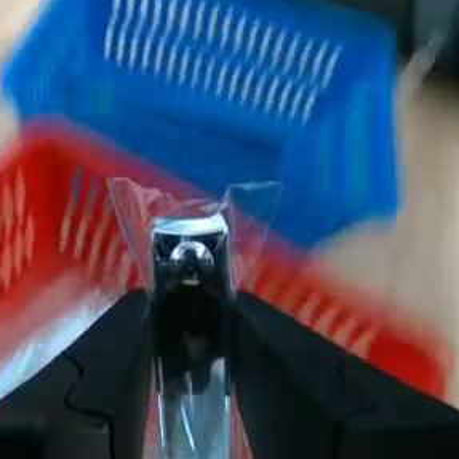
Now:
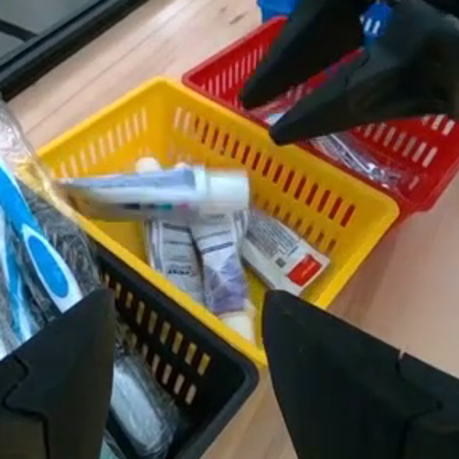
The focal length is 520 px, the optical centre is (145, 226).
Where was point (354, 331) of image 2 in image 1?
on the gripper
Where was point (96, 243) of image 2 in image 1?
out of view
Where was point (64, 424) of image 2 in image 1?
on the gripper
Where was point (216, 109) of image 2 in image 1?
out of view
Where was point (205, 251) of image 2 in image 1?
out of view
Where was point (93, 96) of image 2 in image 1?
out of view
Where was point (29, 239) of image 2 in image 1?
out of view
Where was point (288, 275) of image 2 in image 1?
out of view
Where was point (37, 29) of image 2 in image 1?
out of view
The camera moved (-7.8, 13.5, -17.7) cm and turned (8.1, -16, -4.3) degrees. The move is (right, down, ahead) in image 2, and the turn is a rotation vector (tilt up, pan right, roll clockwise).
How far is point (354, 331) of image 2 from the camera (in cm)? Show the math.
In image 1: it moves with the camera, so can't triangulate
Depth ≈ 8.3 cm
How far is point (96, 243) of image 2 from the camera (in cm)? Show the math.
In image 1: out of view, so can't triangulate
Depth ≈ 22.4 cm
